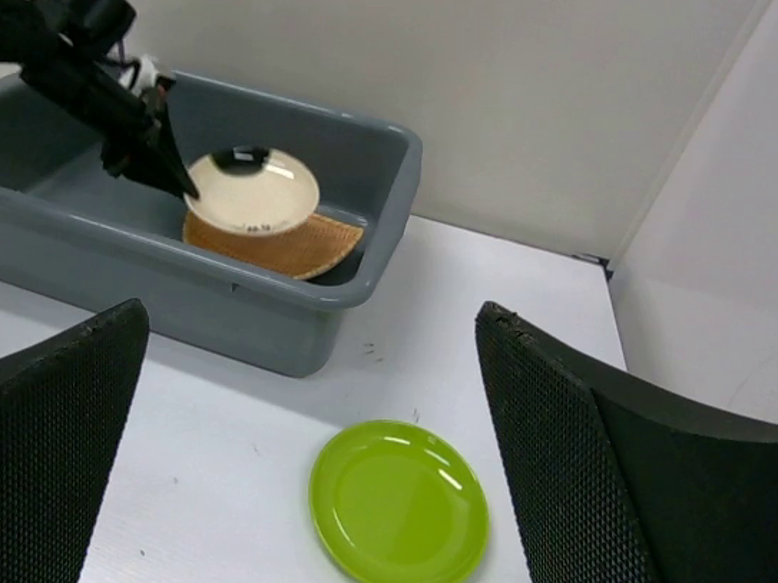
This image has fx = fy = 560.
claw tip to the green plate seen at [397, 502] distance ... 15.1 inches
